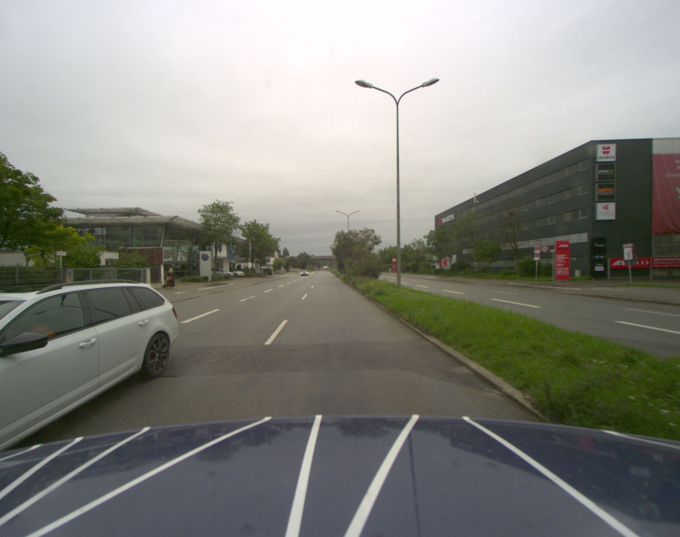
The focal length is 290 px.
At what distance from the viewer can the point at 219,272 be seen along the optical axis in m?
40.9

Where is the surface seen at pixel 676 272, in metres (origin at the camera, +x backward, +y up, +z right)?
(-27.47, -0.39, 29.26)

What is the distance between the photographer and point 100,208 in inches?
1554

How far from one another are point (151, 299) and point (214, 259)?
41345 mm

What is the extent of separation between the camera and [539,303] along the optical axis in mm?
12538

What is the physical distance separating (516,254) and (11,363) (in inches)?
1509

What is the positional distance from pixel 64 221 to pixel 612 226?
133 ft

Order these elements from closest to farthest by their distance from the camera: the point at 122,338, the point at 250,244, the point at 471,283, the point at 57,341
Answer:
the point at 57,341 < the point at 122,338 < the point at 471,283 < the point at 250,244

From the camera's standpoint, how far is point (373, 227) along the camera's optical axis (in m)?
31.7

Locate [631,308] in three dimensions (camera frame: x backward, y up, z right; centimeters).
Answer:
(-1117, -145, 1043)

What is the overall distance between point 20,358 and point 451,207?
5950 centimetres

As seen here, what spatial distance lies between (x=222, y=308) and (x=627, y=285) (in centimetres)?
2275

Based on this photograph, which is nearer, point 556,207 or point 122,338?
point 122,338

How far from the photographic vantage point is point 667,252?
2737 cm

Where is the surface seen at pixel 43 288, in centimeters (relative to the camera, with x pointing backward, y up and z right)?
(-1271, -95, -1429)

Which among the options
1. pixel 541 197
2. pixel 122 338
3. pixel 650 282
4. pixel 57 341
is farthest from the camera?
pixel 541 197

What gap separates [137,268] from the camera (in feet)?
68.6

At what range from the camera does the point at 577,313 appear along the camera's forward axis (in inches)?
389

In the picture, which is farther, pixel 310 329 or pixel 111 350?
pixel 310 329

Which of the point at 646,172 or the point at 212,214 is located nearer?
the point at 646,172

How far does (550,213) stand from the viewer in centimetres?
3179

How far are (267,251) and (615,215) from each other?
4900 centimetres

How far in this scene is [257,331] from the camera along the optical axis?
772cm
